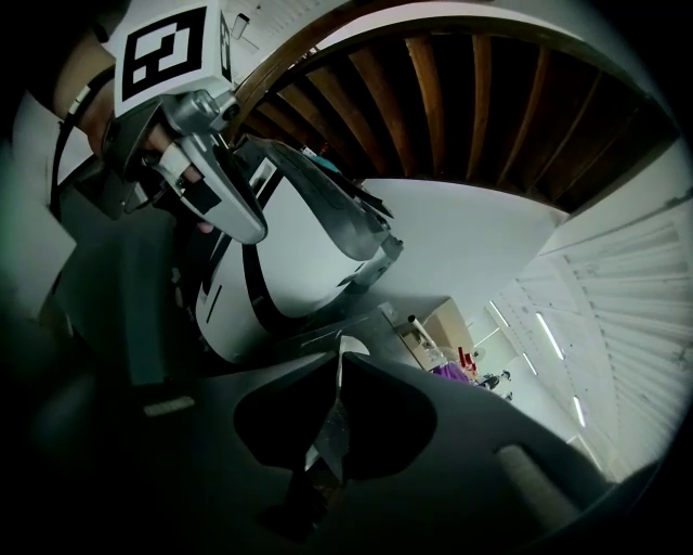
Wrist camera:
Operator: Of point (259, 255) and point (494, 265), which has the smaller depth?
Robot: point (259, 255)
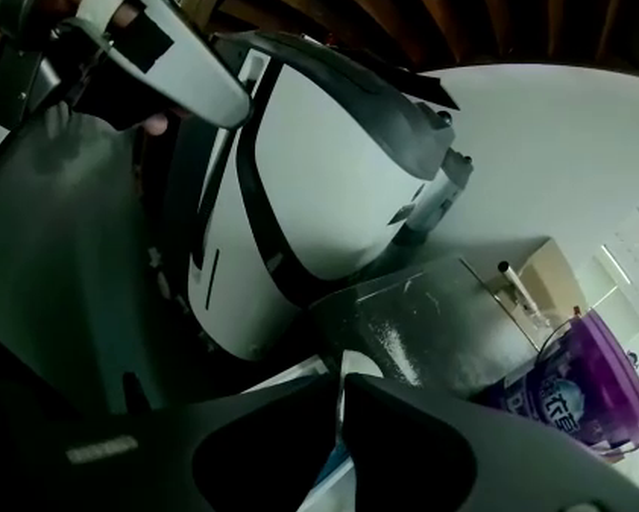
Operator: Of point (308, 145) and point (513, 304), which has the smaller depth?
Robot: point (308, 145)
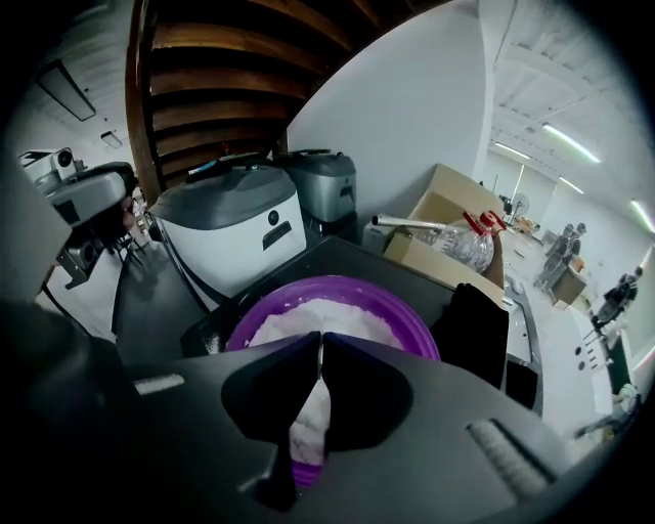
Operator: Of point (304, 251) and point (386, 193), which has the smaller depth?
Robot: point (304, 251)
